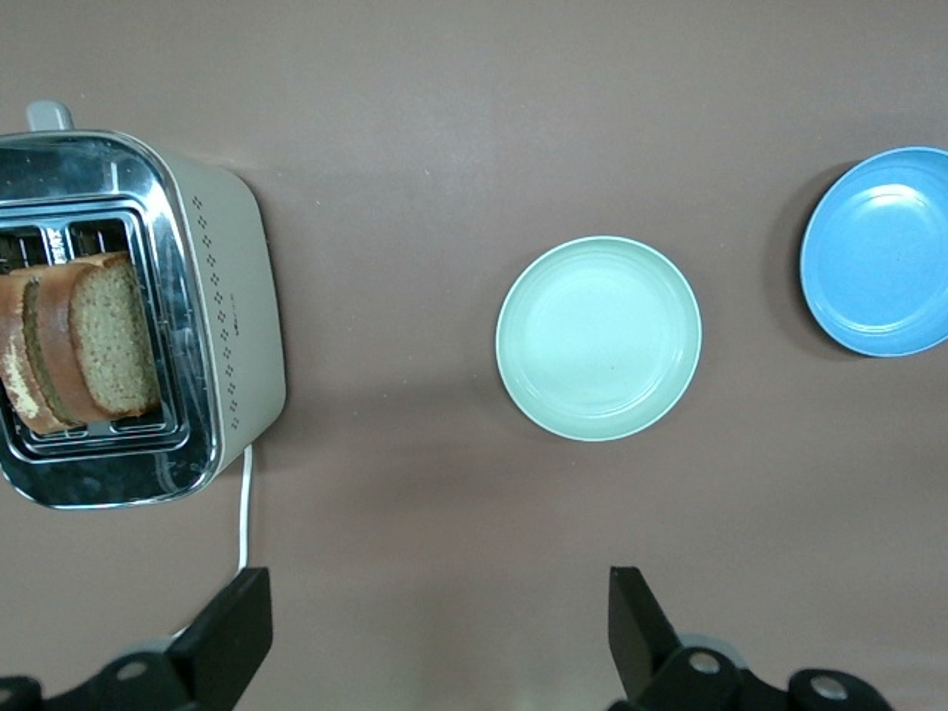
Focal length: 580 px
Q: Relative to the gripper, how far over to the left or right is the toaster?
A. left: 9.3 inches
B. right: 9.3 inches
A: A.
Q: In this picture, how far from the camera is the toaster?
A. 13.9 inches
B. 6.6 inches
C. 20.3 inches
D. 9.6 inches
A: A.
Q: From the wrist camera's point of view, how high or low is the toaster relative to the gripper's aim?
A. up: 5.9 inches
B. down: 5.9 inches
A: A.
